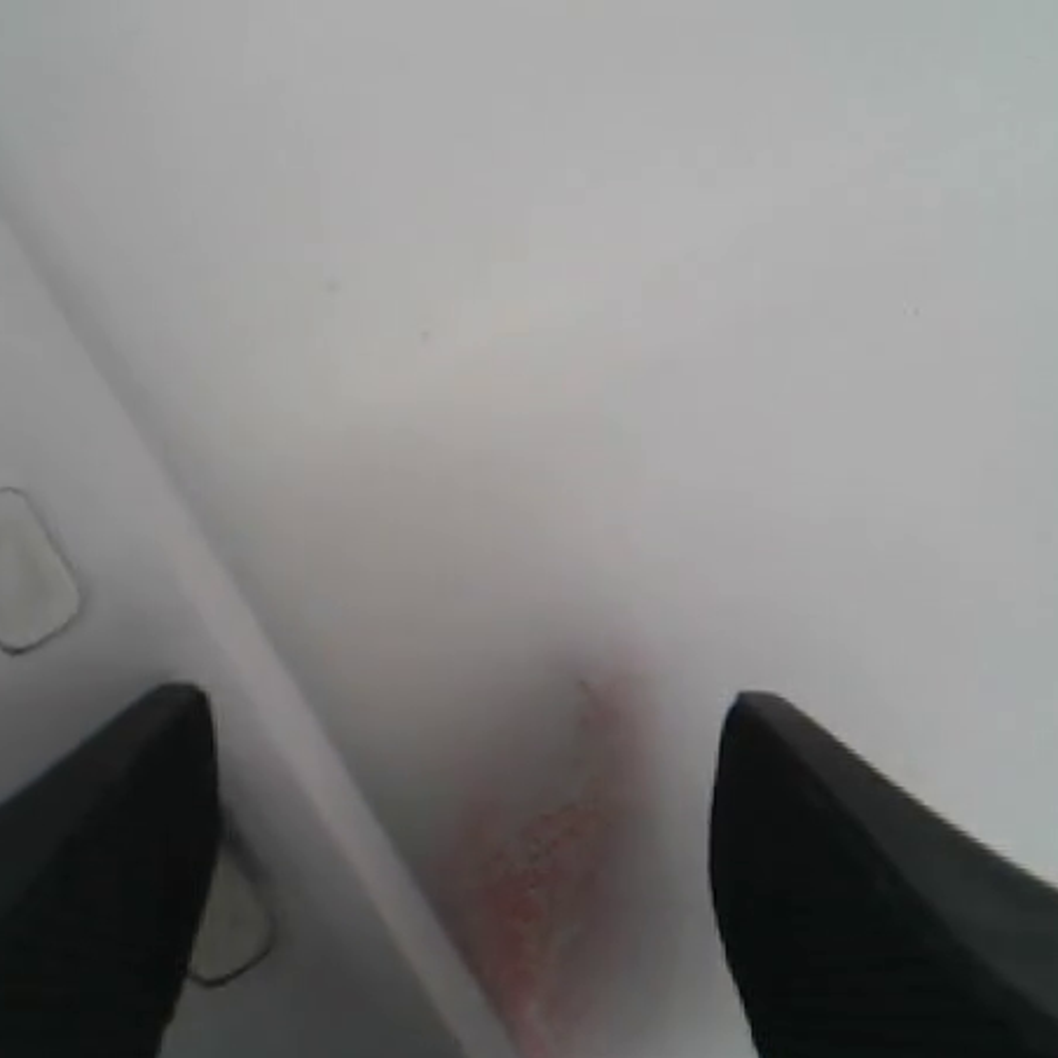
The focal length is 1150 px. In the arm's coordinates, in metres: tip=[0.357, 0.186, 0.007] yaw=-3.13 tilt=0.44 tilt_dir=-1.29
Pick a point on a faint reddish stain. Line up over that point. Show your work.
Faint reddish stain: at (537, 869)
Spot straight below the gripper: (480, 800)
Error right in the image ≈ 0.007 m
Error up in the image ≈ -0.008 m
Image right, in the arm's axes = (cos(yaw), sin(yaw)) = (cos(-3.13), sin(-3.13)) = (-1.000, -0.012)
Image up, in the arm's axes = (-sin(yaw), cos(yaw)) = (0.012, -1.000)
Move = error right * image right + error up * image up = 0.007 * (-1.000, -0.012) + (-0.008) * (0.012, -1.000) = (-0.007, 0.008) m
New position = tip + move = (0.357, 0.186) + (-0.007, 0.008) = (0.350, 0.194) m
Length of the move = sqrt((-0.007)^2 + 0.008^2) = 0.011 m
Lined up to begin with (within 0.02 m)? 0.011 < 0.02, so yes
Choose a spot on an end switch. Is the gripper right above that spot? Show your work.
End switch: at (232, 921)
Spot straight below the gripper: (480, 800)
Error right in the image ≈ -0.025 m
Error up in the image ≈ -0.011 m
Image right, in the arm's axes = (cos(yaw), sin(yaw)) = (cos(-3.13), sin(-3.13)) = (-1.000, -0.012)
Image up, in the arm's axes = (-sin(yaw), cos(yaw)) = (0.012, -1.000)
Move = error right * image right + error up * image up = -0.025 * (-1.000, -0.012) + (-0.011) * (0.012, -1.000) = (0.025, 0.011) m
New position = tip + move = (0.357, 0.186) + (0.025, 0.011) = (0.382, 0.197) m
Length of the move = sqrt(0.025^2 + 0.011^2) = 0.027 m
Lined up (within 0.02 m)? 0.027 >= 0.02, so no
